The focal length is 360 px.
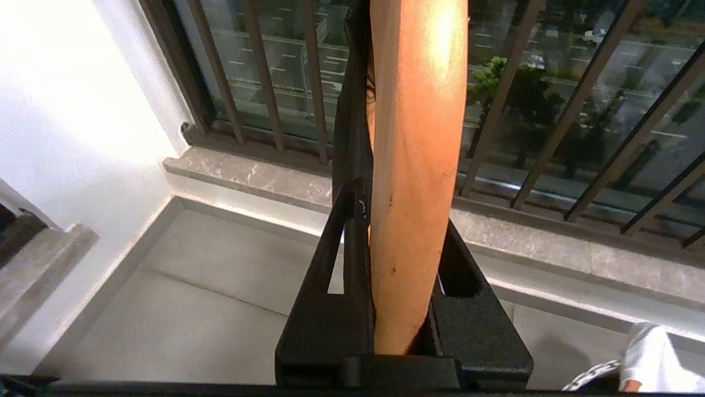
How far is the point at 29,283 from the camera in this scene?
2.887ft

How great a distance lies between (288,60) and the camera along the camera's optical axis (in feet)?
2.66

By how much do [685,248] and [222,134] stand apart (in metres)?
1.24

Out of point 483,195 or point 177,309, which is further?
point 177,309

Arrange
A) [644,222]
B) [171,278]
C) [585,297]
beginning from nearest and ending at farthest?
[644,222] → [585,297] → [171,278]

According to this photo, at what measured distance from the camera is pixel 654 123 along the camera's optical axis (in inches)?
25.29

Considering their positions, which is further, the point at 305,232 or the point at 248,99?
the point at 305,232

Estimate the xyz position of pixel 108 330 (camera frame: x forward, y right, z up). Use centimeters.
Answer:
(109.3, -74.0, -39.8)

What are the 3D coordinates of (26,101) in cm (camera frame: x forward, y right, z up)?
(76.1, -68.3, 20.7)

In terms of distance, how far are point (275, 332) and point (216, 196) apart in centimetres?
48.6

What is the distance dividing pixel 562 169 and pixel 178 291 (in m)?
1.15

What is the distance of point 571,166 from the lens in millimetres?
799

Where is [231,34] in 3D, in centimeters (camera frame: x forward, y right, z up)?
(81.3, -26.9, 37.3)

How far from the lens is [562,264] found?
0.88 meters

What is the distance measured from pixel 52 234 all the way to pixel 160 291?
0.34 metres

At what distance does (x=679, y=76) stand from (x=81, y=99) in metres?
1.21

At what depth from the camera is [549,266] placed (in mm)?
890

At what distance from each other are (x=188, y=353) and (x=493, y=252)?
90.3 centimetres

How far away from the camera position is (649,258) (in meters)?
0.87

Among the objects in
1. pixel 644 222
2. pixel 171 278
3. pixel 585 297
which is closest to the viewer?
pixel 644 222

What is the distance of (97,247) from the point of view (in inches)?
41.98

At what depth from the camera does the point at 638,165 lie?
0.74 meters

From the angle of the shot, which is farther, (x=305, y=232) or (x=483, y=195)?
(x=305, y=232)
